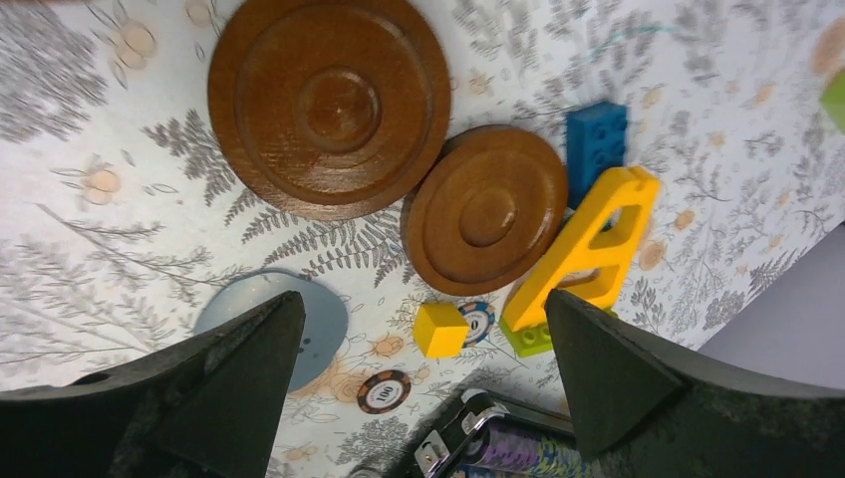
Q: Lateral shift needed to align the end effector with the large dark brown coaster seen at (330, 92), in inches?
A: 1.7 in left.
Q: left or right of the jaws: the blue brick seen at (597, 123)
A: Right, judging by the image.
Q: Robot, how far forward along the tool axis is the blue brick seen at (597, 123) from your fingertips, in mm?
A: 128 mm in the pointing direction.
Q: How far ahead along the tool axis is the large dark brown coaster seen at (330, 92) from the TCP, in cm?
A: Approx. 9.3 cm.
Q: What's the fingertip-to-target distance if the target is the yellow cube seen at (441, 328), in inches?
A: Approximately 4.7 in.
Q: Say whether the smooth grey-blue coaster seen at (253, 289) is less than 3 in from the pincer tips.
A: No.
